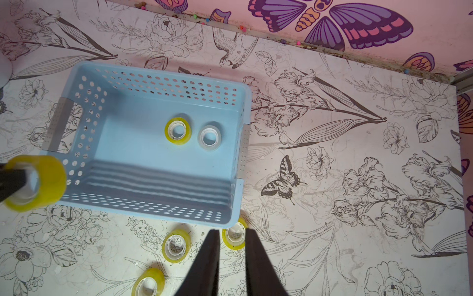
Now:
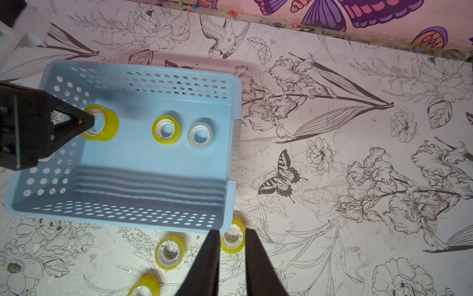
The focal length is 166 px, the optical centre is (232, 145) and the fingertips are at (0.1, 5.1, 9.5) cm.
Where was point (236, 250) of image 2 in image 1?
[238, 246]
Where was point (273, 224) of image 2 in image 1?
[274, 224]
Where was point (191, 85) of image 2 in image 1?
[204, 91]
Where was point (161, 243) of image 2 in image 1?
[168, 237]
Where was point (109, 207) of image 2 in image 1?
[121, 199]
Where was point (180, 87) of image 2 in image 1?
[193, 92]
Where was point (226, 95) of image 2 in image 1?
[234, 101]
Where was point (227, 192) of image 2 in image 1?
[235, 190]
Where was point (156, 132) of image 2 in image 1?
[168, 132]
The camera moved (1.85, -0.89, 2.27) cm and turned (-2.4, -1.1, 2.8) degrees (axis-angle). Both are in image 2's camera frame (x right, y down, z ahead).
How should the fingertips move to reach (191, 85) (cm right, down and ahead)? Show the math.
In image 1: (204, 91)
Lens distortion: small
With the camera's turn undone = (204, 91) rotated by (2.4, 1.1, -2.8) degrees = (204, 85)
Parallax in x = 204 - 191 = 13 px
Pixels from centre = 204 - 232 = -28 px
Depth = (focal length · move right - pixels from centre · move ahead) / parallax = (166 · 1.85 - (-28) · 2.27) / 13 = (307.1 - (-63.56)) / 13 = 370.66 / 13 = 28.5 cm
Right of the camera ≈ -7.1 cm
Down from the camera ≈ -9.6 cm
From the fingertips = (right, down, depth) - fingertips = (-7.1, -9.6, 28.5) - (0.1, 5.1, 9.5) = (-7.2, -14.7, 19.0) cm
Between the fingers? no
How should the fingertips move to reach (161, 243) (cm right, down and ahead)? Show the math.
In image 1: (168, 237)
Lens distortion: small
With the camera's turn undone = (168, 237) rotated by (2.4, 1.1, -2.8) degrees = (177, 230)
Parallax in x = 177 - 161 = 16 px
Pixels from centre = 177 - 232 = -55 px
Depth = (focal length · move right - pixels from centre · move ahead) / parallax = (166 · 1.85 - (-55) · 2.27) / 16 = (307.1 - (-124.85)) / 16 = 431.95 / 16 = 27.0 cm
Right of the camera ≈ -11.5 cm
Down from the camera ≈ 14.9 cm
From the fingertips = (right, down, depth) - fingertips = (-11.5, 14.9, 27.0) - (0.1, 5.1, 9.5) = (-11.6, 9.8, 17.5) cm
Between the fingers? no
